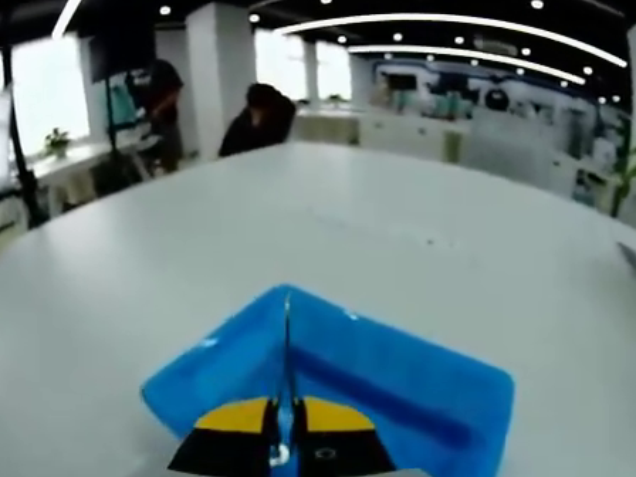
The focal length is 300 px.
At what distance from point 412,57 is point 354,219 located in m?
6.197

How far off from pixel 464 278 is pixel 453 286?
0.024 metres

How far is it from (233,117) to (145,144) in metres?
2.200

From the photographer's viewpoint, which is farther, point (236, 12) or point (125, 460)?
point (236, 12)

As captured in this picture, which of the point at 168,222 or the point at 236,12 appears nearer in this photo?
the point at 168,222

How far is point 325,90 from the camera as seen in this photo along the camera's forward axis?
5.724m

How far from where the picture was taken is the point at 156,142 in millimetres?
2042

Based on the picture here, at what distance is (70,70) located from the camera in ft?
8.511

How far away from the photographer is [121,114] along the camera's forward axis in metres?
1.373

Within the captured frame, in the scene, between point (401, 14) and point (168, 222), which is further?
point (401, 14)

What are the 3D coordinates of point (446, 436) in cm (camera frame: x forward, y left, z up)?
(14.8, -8.6, -12.2)

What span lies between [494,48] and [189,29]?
4893 millimetres

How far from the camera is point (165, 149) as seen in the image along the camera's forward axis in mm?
2251

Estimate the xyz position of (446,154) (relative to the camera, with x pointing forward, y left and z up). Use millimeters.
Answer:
(2388, -1130, 734)

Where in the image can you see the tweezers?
(288, 344)

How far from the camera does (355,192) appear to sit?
1.850 ft

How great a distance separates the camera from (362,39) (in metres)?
5.286

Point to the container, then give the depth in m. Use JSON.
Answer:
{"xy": [408, 385], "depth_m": 0.169}

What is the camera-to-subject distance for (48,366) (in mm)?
167
